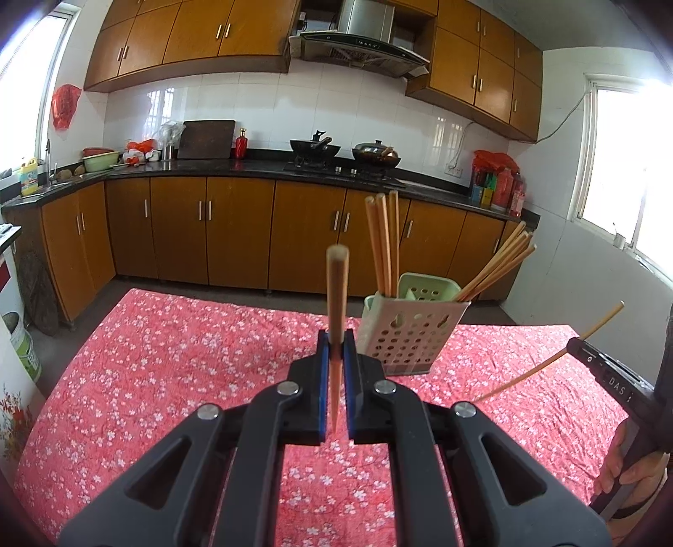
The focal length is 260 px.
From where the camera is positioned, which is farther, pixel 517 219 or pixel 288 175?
pixel 517 219

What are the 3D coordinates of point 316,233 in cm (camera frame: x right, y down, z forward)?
(-10.8, -23.3, 144.8)

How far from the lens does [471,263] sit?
168.6 centimetres

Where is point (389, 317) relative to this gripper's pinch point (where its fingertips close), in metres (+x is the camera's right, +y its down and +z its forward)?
(0.066, 0.016, 0.177)

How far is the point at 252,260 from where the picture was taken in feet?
4.829

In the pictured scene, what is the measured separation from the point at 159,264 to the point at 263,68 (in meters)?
1.501

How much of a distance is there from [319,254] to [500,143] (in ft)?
6.621

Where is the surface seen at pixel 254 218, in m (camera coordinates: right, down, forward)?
(-0.445, -0.312, 1.350)

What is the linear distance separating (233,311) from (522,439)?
539mm

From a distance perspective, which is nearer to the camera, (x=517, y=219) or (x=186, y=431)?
(x=186, y=431)

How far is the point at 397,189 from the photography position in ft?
4.528

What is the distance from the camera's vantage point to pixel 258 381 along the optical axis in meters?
0.320

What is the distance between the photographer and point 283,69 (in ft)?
4.392

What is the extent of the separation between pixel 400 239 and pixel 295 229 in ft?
2.056

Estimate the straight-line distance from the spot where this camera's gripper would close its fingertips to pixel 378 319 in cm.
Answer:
18.7

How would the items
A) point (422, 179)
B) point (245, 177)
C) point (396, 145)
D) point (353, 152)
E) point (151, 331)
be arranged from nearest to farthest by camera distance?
1. point (151, 331)
2. point (245, 177)
3. point (353, 152)
4. point (396, 145)
5. point (422, 179)

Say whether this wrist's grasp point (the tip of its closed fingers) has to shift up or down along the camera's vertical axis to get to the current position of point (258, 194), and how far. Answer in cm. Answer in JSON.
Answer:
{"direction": "up", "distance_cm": 46.5}

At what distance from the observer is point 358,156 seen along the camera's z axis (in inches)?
59.37

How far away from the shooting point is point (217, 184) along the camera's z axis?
122.6cm

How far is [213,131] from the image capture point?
150.2cm

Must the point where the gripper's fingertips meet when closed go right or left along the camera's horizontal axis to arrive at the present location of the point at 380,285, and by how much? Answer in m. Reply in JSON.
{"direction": "right", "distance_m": 0.050}

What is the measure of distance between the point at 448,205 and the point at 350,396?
1616mm

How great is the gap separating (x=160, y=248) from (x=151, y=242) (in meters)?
0.079

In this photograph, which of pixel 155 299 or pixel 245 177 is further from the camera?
pixel 245 177

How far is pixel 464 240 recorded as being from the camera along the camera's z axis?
1588 mm

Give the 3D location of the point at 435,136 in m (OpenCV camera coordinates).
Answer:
(0.814, -1.127, 1.779)

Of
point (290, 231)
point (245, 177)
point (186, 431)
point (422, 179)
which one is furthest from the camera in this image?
point (422, 179)
